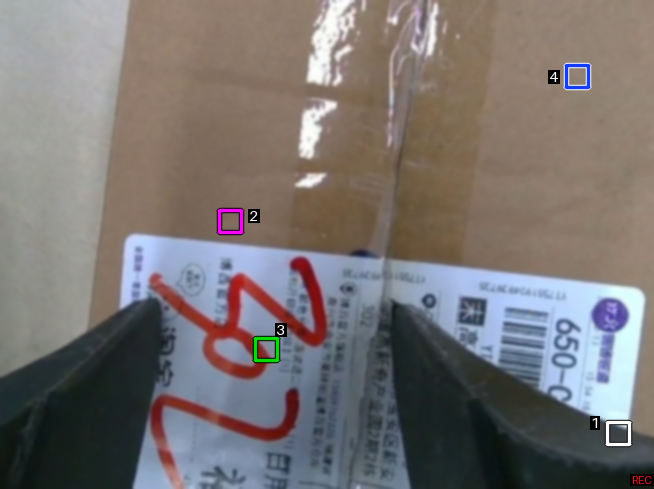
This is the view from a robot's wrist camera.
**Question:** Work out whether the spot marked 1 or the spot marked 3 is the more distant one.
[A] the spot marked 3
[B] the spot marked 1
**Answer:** [A] the spot marked 3

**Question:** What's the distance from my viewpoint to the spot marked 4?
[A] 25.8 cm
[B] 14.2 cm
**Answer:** [B] 14.2 cm

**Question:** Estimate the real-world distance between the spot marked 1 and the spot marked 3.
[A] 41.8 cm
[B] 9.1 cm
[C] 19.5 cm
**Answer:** [B] 9.1 cm

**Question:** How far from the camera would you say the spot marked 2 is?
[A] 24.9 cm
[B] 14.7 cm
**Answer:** [B] 14.7 cm

